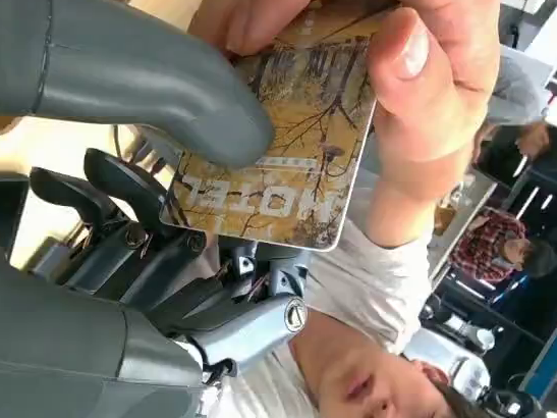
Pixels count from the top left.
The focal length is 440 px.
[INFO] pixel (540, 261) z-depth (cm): 242
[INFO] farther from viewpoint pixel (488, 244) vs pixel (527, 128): pixel (488, 244)
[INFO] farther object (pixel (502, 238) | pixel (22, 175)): pixel (502, 238)
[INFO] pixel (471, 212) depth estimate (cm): 274
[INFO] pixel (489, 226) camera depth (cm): 267
